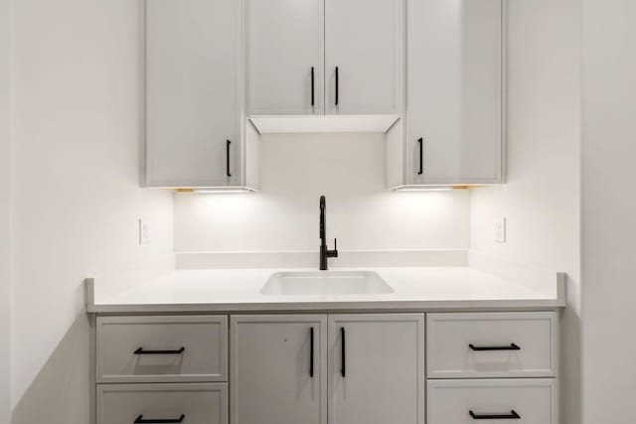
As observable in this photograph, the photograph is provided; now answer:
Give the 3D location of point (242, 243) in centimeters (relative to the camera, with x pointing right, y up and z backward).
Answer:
(-43, -18, -200)

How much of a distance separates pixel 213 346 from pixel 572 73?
5.35 feet

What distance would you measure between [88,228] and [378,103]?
4.26 ft

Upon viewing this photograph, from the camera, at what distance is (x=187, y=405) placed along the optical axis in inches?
50.2

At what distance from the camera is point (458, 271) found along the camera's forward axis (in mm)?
1878

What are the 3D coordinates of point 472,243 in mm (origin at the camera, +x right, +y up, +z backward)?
(897, -185, -2012)

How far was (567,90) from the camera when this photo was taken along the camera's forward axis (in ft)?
4.13

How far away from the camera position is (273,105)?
1608 millimetres

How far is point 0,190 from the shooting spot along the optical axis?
92 cm

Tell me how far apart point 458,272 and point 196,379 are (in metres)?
1.36

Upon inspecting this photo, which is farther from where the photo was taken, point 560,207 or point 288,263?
point 288,263

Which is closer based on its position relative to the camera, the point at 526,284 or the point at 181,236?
the point at 526,284

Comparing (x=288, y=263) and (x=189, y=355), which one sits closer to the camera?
(x=189, y=355)

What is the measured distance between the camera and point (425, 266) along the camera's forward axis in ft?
6.57

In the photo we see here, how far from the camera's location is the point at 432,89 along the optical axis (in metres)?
1.61

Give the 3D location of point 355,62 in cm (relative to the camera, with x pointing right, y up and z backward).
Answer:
(17, 69, -160)

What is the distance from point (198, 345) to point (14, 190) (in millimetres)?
753

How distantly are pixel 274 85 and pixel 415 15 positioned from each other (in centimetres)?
73

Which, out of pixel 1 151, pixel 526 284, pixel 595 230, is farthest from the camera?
pixel 526 284

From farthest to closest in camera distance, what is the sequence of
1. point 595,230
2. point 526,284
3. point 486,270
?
point 486,270, point 526,284, point 595,230

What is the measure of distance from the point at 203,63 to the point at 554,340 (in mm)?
1855

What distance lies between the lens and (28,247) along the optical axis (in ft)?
3.31

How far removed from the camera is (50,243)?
3.57 feet
